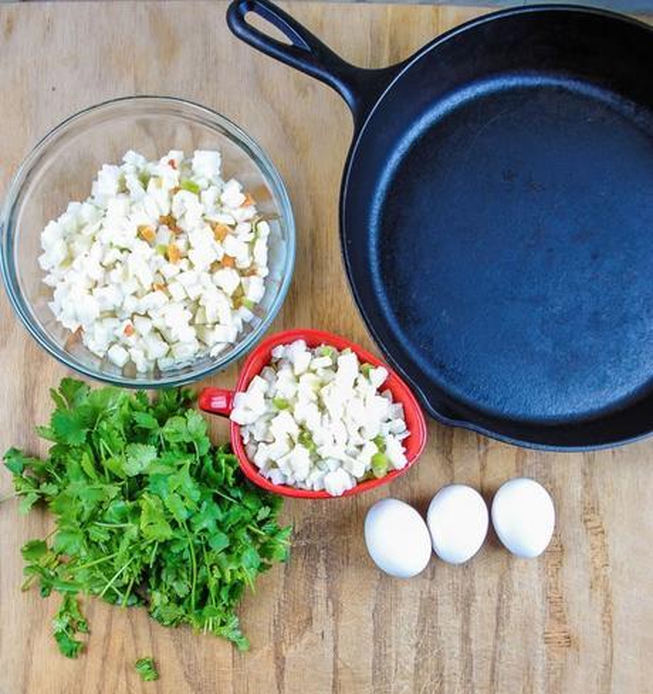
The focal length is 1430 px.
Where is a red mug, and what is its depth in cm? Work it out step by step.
Position in the image: (313, 341)
Edges: (205, 389), (423, 429)
Apparent span = sqrt((423 - 205)^2 + (429 - 389)^2) = 222 px
Actual span: about 15.2 cm
Depth = focal length * actual span / apparent span = 1430 * 15.2 / 222 = 97.9 cm
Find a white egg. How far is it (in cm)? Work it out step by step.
Position in the image: (396, 538)
Edges: (381, 501), (413, 575)
Apparent span = sqrt((413 - 381)^2 + (575 - 501)^2) = 81 px
Actual span: about 5.6 cm
Depth = focal length * actual span / apparent span = 1430 * 5.6 / 81 = 98.9 cm
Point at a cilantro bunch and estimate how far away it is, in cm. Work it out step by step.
Position in the image: (144, 513)
Edges: (39, 427), (246, 640)
Apparent span = sqrt((246 - 39)^2 + (640 - 427)^2) = 297 px
Actual span: about 20.1 cm
Depth = focal length * actual span / apparent span = 1430 * 20.1 / 297 = 96.8 cm
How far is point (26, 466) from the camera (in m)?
1.000
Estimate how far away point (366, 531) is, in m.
0.993
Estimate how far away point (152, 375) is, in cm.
100.1
